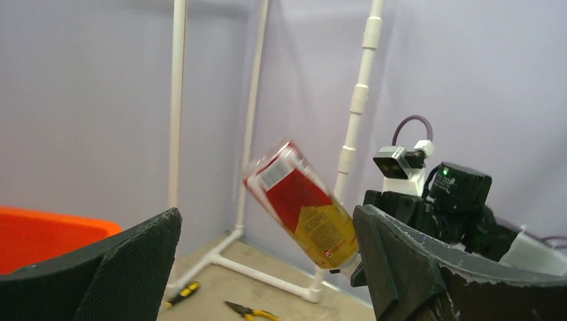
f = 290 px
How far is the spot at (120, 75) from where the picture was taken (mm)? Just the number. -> 670
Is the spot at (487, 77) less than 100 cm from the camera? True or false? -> True
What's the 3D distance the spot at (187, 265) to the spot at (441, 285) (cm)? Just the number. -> 98.4
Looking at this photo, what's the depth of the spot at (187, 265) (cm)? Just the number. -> 93.4
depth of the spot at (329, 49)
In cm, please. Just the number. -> 82.1
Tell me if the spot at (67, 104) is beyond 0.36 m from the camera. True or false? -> True
